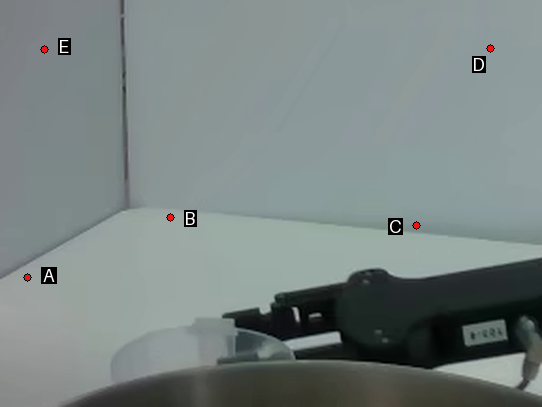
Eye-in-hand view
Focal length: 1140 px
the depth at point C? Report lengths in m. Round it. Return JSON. {"answer_m": 0.87}
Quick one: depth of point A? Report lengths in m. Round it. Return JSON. {"answer_m": 0.76}
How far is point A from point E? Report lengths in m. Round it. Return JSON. {"answer_m": 0.15}
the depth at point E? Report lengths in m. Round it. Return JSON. {"answer_m": 0.78}
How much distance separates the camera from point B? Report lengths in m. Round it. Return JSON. {"answer_m": 0.91}
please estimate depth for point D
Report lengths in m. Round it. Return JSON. {"answer_m": 0.82}
